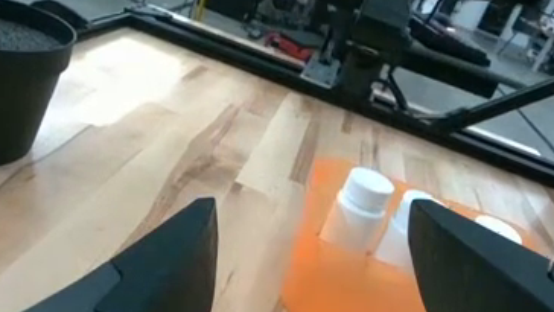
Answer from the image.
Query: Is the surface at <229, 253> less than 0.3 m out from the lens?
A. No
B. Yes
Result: A. No
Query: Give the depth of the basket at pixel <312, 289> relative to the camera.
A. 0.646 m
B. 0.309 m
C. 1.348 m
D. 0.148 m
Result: B. 0.309 m
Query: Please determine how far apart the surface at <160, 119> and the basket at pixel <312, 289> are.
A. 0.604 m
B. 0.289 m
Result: B. 0.289 m
